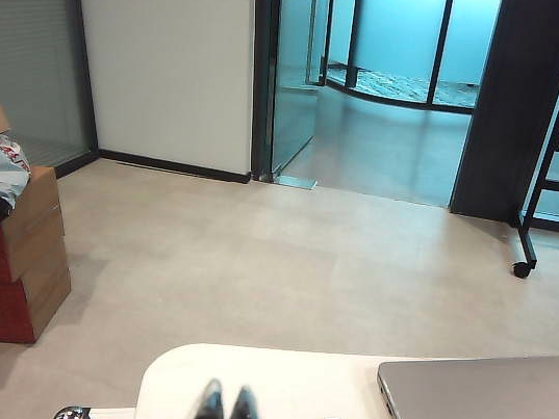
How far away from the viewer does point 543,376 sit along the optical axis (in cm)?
41.4

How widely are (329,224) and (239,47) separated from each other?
0.957m

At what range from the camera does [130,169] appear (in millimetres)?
2686

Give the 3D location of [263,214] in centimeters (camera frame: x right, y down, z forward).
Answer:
(-7.5, 2.5, 226.0)

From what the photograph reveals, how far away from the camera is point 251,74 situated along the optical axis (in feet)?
7.697

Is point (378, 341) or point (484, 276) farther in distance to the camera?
point (484, 276)

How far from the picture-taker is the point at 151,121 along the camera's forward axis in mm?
2619

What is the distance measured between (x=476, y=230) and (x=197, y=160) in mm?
1488

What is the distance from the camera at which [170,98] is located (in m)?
2.525

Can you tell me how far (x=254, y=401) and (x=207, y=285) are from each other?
133.7 cm

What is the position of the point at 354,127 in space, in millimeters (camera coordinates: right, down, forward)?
(591, -649, 3752)

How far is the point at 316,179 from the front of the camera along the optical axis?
8.889 ft

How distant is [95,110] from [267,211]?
48.06 inches

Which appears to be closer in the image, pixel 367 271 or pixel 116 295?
pixel 116 295

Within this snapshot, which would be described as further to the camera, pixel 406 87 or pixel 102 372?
pixel 406 87

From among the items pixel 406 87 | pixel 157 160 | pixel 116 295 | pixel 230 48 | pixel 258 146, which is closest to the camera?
pixel 116 295

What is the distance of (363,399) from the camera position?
405mm

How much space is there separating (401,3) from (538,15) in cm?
148.8

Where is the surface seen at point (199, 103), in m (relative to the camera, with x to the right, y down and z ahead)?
(-0.421, -0.557, 2.489)

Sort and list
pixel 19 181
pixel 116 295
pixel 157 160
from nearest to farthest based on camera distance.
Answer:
pixel 19 181 → pixel 116 295 → pixel 157 160

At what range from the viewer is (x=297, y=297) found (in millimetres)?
1669

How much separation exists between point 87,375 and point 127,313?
0.278m

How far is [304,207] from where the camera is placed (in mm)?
2359
